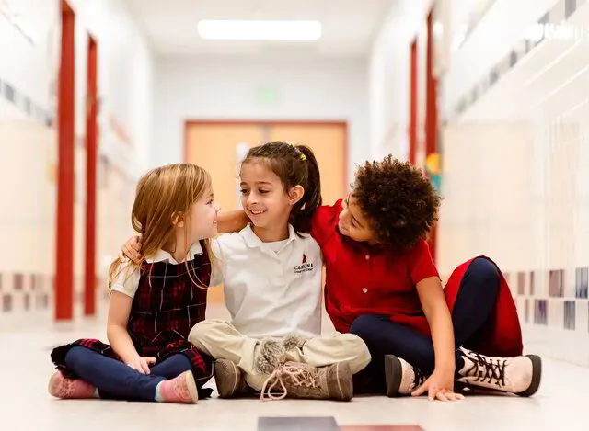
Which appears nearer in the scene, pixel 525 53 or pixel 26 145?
pixel 525 53

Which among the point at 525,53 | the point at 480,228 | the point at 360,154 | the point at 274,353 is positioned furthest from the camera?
the point at 360,154

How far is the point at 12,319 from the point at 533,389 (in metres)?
3.13

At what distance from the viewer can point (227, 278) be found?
7.38 ft

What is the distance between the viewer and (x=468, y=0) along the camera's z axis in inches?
180

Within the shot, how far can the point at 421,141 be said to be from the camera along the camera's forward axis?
19.7 feet

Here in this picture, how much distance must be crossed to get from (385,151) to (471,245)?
359 cm

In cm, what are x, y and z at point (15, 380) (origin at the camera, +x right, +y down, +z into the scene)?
(-83, 49, 242)

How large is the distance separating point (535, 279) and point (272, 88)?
6428mm

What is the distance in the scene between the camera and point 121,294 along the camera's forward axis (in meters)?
2.10

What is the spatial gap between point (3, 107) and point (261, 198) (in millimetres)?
2395

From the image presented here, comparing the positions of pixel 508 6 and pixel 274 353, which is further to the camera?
pixel 508 6

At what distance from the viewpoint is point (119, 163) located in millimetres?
7199

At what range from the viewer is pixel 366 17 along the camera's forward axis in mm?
7930

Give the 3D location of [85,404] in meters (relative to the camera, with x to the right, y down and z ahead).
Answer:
(-0.50, 0.45, 1.93)

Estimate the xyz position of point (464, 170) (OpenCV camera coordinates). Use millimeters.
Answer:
(988, -262, 4715)

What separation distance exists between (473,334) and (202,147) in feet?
24.9

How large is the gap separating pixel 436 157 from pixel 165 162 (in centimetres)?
469

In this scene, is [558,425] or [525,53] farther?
[525,53]

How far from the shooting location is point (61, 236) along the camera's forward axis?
542 cm

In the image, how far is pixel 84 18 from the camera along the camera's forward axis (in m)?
5.94

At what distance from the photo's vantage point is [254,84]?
371 inches

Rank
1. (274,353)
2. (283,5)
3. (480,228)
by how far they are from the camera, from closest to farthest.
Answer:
(274,353), (480,228), (283,5)
